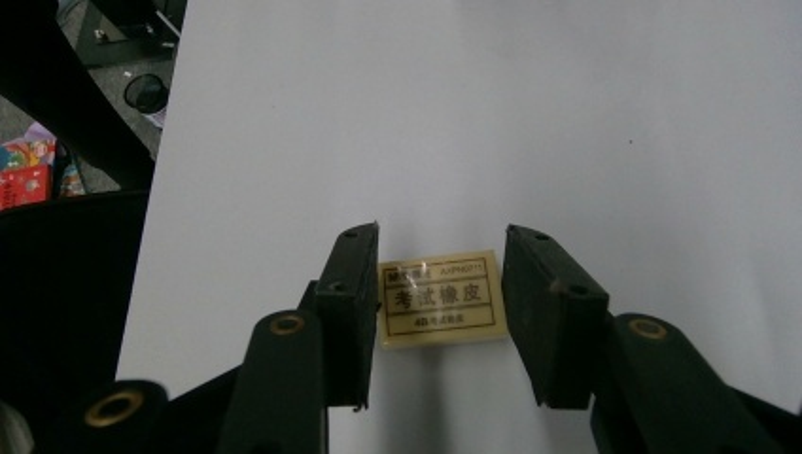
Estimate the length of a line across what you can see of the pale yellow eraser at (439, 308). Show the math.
Actual span ≈ 2.2 cm
Opposite edges: (434, 258), (444, 343)
Apparent span = √((444 − 434)² + (343 − 258)²) = 86 px
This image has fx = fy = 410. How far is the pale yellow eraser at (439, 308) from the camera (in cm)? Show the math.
Distance = focal length × actual span / apparent span = 410 × 2.2 / 86 = 10.5 cm
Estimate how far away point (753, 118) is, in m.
0.13
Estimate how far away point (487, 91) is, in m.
0.14
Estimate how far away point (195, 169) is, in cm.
14.5
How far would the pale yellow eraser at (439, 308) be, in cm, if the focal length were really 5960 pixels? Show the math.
Distance = focal length × actual span / apparent span = 5960 × 2.2 / 86 = 152.5 cm
